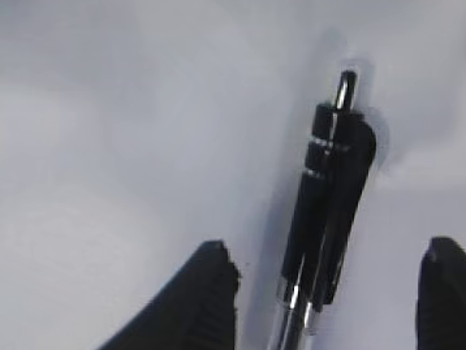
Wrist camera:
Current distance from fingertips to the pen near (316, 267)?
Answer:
The fingertips are 1.4 in from the pen near (316, 267).
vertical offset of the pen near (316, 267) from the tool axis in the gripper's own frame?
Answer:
In gripper coordinates, the vertical correction needed to align with the pen near (316, 267) is 0.9 in down.
